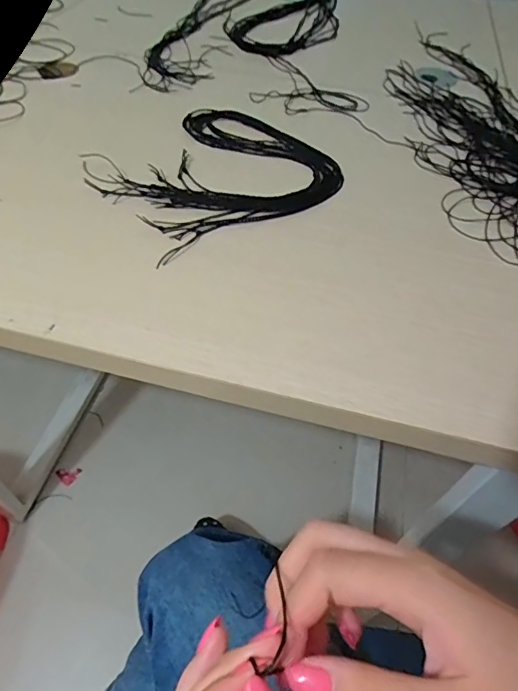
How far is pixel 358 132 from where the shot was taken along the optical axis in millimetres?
561

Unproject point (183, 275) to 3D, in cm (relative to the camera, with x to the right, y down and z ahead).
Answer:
(-6.3, -5.9, 39.2)

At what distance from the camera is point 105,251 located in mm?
410

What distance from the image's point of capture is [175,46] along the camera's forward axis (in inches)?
26.80

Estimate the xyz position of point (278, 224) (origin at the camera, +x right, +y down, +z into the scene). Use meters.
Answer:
(0.018, -0.114, 0.443)

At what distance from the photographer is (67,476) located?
1.055m

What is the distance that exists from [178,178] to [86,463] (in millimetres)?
783

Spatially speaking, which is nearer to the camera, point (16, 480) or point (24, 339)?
point (24, 339)

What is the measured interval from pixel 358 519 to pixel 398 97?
78.7 cm

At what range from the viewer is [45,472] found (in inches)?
40.66

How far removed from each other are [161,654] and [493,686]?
0.902 ft

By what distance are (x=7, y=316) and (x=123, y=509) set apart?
31.09 inches

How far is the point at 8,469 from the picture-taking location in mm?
994

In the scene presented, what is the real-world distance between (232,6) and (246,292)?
71.2 cm

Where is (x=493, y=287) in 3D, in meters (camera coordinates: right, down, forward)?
(0.199, -0.049, 0.403)

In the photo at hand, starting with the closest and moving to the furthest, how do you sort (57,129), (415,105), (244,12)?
(57,129)
(415,105)
(244,12)

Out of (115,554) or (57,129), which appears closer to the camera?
(57,129)

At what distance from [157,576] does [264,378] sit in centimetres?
19.6

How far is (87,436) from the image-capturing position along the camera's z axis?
106.3 centimetres

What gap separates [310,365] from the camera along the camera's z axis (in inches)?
13.54

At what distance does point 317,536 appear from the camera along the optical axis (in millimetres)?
212

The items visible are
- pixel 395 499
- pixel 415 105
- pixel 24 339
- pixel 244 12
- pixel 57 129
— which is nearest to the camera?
pixel 24 339
